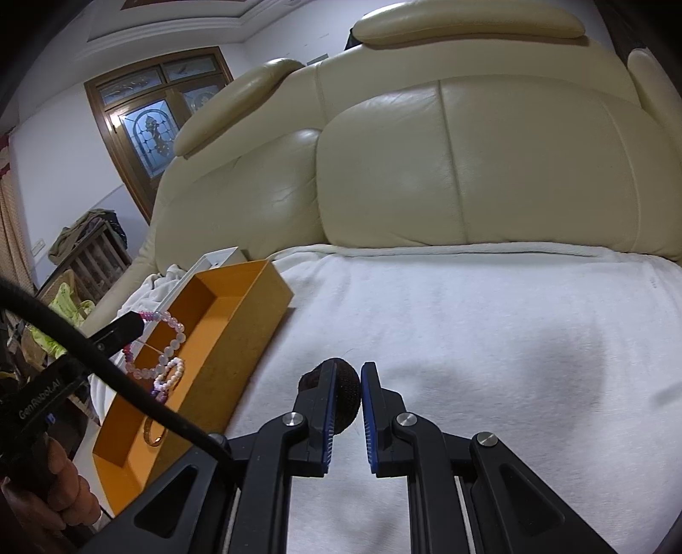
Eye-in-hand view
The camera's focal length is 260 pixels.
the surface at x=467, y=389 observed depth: 17.6 centimetres
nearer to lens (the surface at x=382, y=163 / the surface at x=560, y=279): The surface at x=560, y=279
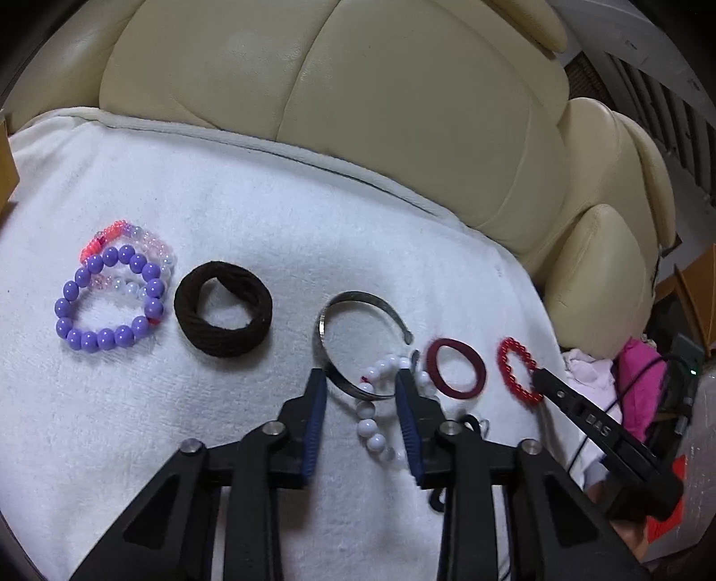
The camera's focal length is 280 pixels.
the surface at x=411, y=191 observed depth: 25.9 centimetres
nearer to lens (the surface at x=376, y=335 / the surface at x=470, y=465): The surface at x=470, y=465
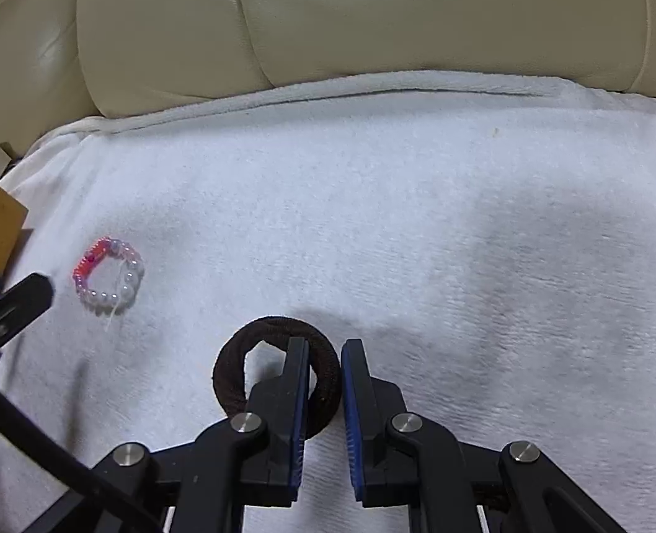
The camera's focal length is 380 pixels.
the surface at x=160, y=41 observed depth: 24.4 centimetres
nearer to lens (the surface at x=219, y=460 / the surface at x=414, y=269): The surface at x=219, y=460
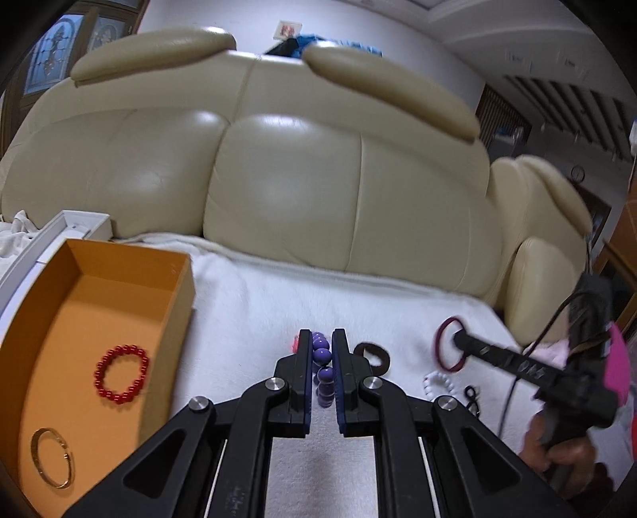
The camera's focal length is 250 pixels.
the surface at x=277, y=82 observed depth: 41.5 centimetres
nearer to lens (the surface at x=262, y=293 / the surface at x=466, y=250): The surface at x=262, y=293
